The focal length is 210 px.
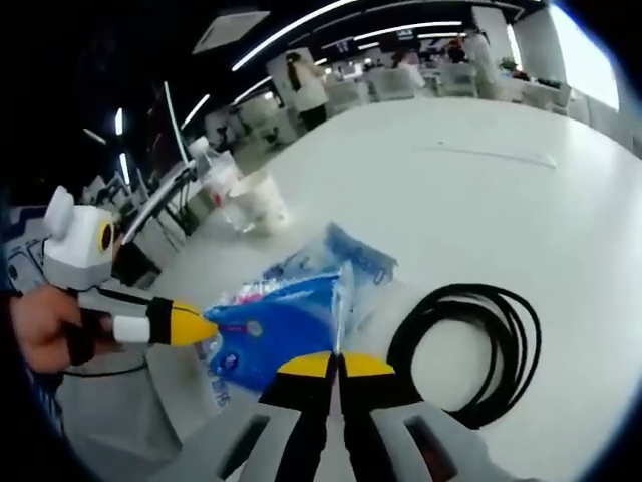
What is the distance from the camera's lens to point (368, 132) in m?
0.502

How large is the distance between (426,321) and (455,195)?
17.1 cm

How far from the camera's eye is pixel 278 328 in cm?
13.8

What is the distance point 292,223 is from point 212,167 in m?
0.155

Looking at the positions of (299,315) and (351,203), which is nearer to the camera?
(299,315)

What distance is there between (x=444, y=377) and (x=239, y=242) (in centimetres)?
33.4

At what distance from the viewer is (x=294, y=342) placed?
0.425ft

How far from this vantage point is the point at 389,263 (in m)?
0.161

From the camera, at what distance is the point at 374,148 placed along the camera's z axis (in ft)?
1.322

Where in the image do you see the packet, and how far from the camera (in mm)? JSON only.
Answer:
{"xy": [286, 321], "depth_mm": 136}

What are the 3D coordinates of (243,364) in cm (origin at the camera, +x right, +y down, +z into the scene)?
(-7.1, 9.3, 14.5)

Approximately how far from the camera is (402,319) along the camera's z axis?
0.154 meters

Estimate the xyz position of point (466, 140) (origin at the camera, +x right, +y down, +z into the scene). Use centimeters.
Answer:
(26.8, -21.6, 31.3)

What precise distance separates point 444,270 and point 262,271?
207 millimetres

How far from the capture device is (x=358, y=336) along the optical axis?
0.158 metres

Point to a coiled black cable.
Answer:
[466,346]

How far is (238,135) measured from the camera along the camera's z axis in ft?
12.180

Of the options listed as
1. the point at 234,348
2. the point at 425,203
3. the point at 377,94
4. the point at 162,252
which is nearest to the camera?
the point at 234,348

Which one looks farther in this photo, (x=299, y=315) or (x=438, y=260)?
(x=438, y=260)
